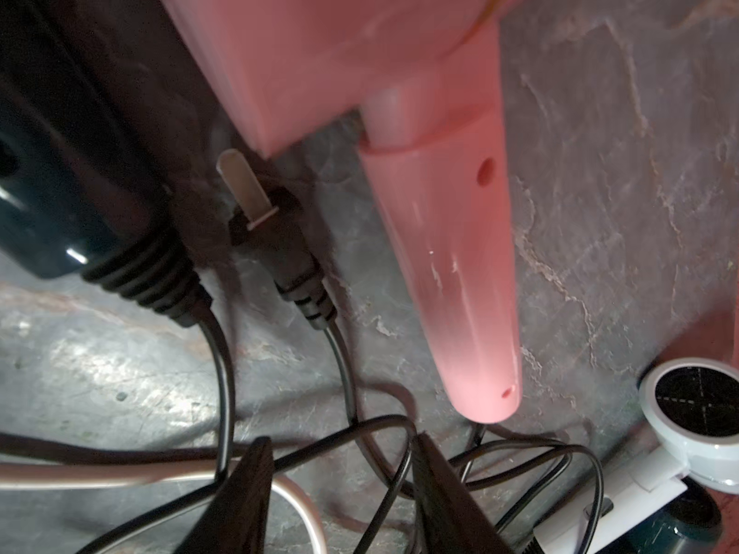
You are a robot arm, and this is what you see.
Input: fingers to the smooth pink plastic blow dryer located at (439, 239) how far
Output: 0.066 metres
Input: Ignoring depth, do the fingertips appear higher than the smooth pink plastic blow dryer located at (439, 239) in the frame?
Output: no
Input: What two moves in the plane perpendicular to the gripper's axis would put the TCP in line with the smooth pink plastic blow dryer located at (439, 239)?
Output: 0.024 metres right / 0.061 metres up
